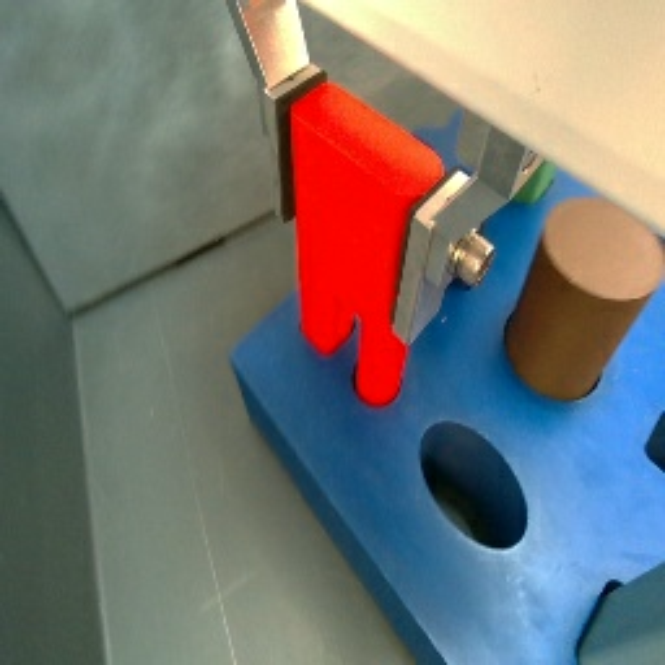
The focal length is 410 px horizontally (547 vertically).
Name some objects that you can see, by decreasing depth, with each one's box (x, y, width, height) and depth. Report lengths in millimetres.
1. blue board with holes: [231, 174, 434, 491], 191 mm
2. brown cylinder: [507, 197, 155, 203], 140 mm

